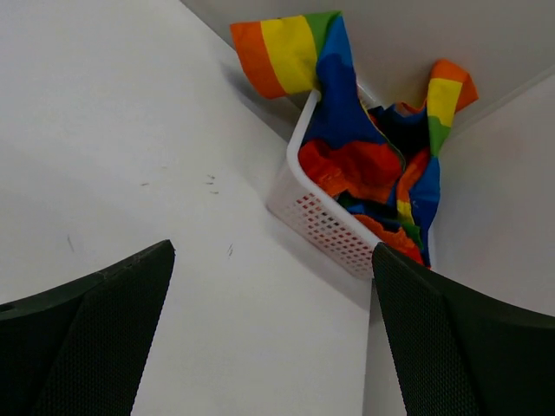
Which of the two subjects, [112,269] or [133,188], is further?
[133,188]

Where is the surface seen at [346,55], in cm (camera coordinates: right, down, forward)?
(9.3, -22.6, 50.8)

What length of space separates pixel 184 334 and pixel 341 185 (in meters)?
0.295

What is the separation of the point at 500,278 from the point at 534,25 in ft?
1.254

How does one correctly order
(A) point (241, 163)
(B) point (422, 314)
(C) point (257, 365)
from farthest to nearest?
(A) point (241, 163) > (C) point (257, 365) > (B) point (422, 314)

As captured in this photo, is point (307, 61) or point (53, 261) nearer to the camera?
point (53, 261)

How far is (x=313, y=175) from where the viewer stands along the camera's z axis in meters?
0.484

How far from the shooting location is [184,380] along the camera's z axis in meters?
0.305

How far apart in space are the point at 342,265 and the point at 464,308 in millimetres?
431

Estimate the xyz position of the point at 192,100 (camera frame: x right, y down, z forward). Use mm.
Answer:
(-129, -150, 482)

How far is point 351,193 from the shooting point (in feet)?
1.696

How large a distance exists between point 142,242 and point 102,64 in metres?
0.234

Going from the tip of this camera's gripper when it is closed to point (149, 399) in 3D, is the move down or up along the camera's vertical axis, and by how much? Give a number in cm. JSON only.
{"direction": "down", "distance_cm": 14.2}

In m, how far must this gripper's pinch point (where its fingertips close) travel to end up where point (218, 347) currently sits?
0.232

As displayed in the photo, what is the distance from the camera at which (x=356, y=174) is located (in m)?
0.512

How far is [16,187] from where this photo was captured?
0.955 feet

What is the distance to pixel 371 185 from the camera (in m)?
0.526

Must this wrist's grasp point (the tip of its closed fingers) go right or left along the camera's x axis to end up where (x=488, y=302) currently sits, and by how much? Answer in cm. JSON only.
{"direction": "right", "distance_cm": 5.7}

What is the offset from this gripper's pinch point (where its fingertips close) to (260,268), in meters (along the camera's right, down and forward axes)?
(-0.023, 0.056, 0.267)

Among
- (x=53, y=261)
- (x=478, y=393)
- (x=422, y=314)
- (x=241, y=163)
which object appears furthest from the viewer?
(x=241, y=163)

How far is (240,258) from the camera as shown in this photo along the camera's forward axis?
0.403 m

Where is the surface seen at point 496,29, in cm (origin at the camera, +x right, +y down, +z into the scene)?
(32.3, -27.0, 51.1)

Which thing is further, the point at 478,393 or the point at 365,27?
the point at 365,27

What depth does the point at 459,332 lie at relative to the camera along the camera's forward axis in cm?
7.5

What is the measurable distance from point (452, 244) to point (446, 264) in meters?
0.033

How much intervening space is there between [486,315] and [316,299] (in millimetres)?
390

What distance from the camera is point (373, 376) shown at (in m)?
0.442
